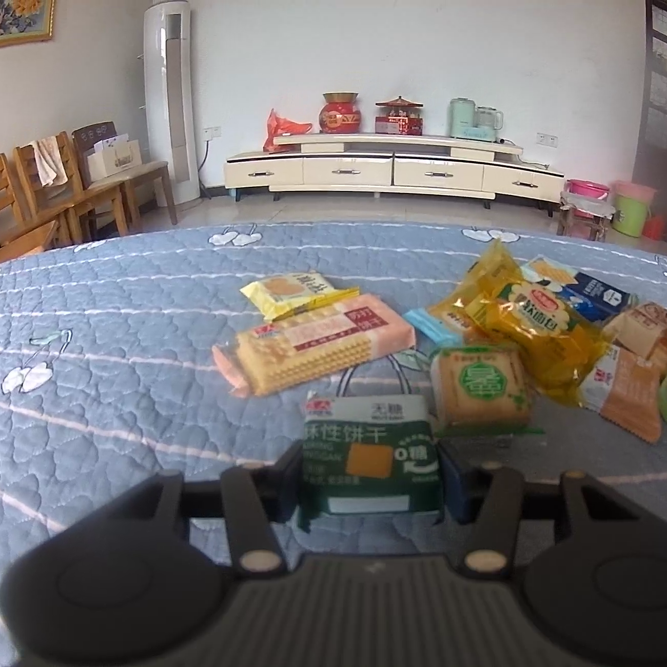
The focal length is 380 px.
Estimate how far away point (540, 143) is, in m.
2.223
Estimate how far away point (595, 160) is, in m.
2.223
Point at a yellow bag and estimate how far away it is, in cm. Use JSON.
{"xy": [561, 346], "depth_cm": 20.2}
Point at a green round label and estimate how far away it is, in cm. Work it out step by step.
Location: (481, 380)
Endpoints: (459, 375), (505, 387)
Size in pixels = sqrt((505 - 459)**2 + (387 - 375)**2) = 48 px
True size ~ 2.4 cm
Distance = focal length * true size / size in pixels = 380 * 2.4 / 48 = 19.0 cm
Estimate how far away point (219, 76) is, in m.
2.039
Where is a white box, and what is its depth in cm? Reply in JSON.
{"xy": [121, 156], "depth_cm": 163.8}
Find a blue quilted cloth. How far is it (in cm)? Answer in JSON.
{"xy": [96, 385], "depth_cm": 21.6}
